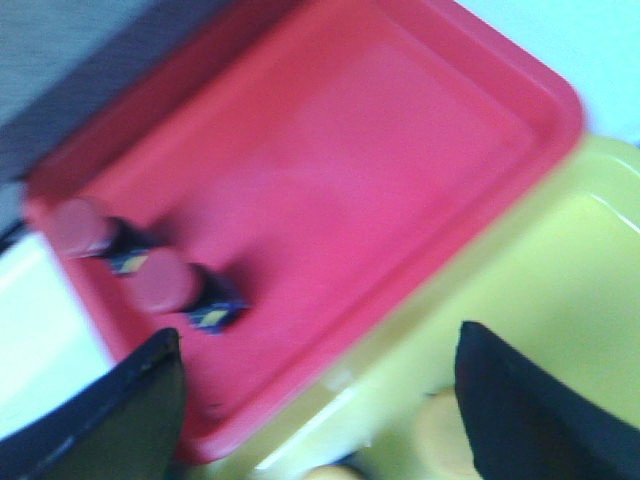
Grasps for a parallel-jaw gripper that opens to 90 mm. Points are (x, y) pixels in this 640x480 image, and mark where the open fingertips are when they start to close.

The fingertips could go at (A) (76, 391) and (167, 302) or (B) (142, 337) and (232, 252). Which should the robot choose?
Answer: B

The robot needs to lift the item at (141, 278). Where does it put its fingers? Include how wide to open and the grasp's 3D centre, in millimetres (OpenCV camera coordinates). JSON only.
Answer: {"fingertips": [[166, 339], [208, 247]], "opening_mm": 59, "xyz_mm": [-76, 38, 293]}

